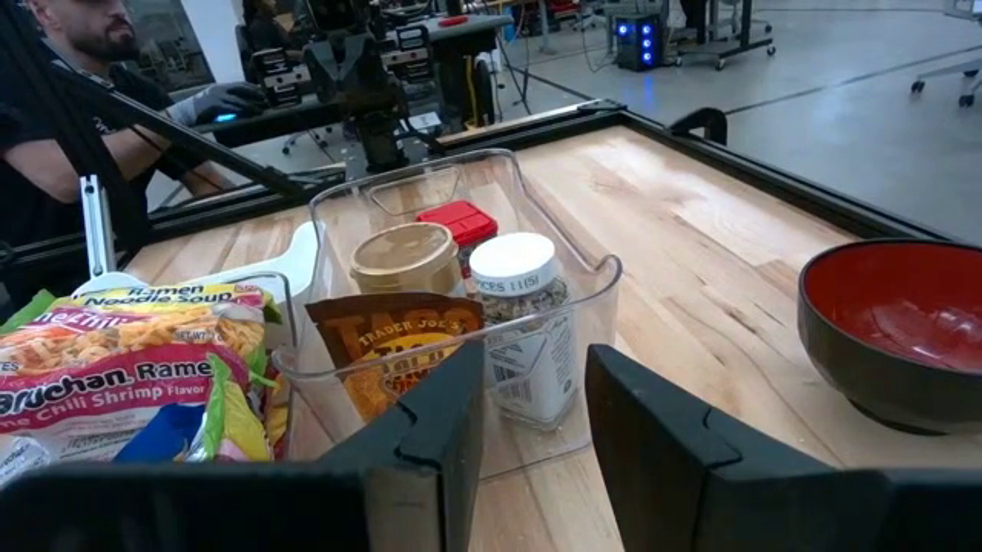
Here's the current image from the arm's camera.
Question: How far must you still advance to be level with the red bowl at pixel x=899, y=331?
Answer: About 141 mm.

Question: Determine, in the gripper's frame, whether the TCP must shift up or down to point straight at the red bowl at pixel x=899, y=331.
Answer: Down.

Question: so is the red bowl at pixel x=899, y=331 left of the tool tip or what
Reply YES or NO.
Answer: NO.

